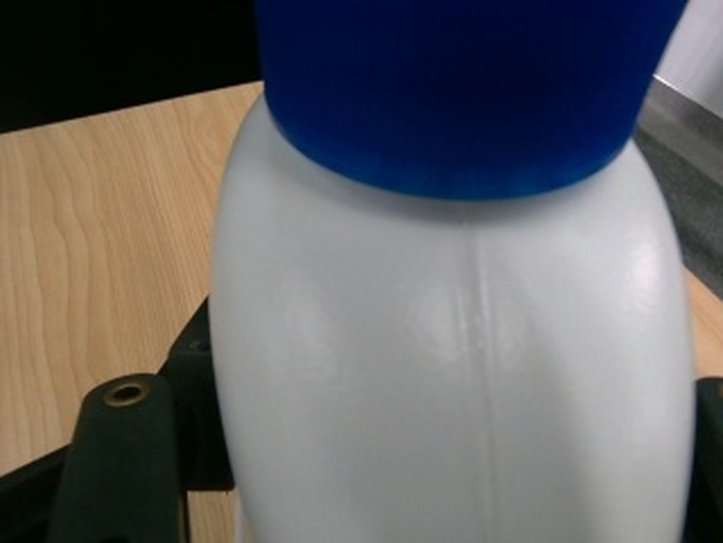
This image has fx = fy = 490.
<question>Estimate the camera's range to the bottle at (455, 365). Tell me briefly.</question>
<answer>Along the camera's viewing axis, the bottle at (455, 365) is 5.8cm out.</answer>
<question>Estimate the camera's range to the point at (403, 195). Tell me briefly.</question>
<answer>Along the camera's viewing axis, the point at (403, 195) is 6.7cm out.</answer>
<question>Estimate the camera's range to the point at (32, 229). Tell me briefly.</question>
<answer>Along the camera's viewing axis, the point at (32, 229) is 34.1cm out.</answer>
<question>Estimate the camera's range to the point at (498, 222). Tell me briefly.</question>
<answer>Along the camera's viewing axis, the point at (498, 222) is 6.5cm out.</answer>
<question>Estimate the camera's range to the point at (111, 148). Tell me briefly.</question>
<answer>Along the camera's viewing axis, the point at (111, 148) is 39.8cm out.</answer>
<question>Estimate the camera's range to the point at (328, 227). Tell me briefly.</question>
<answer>Along the camera's viewing axis, the point at (328, 227) is 6.5cm out.</answer>
